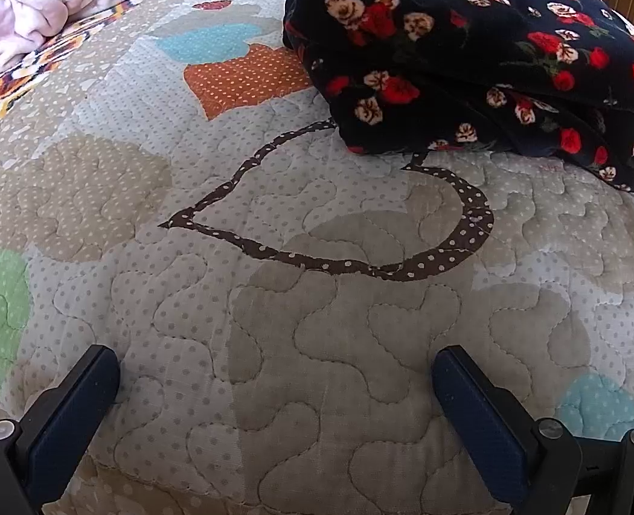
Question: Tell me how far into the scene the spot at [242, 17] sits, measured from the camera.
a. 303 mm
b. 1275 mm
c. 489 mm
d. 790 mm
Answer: a.

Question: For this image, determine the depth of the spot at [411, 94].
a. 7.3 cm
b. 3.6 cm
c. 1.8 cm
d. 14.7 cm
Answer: d.

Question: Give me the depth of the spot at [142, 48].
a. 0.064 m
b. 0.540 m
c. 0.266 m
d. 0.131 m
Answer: c.

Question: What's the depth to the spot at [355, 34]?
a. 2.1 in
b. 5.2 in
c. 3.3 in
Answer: b.

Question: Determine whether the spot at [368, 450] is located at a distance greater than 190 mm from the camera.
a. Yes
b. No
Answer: b.

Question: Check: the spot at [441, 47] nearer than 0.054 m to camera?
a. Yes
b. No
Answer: b.

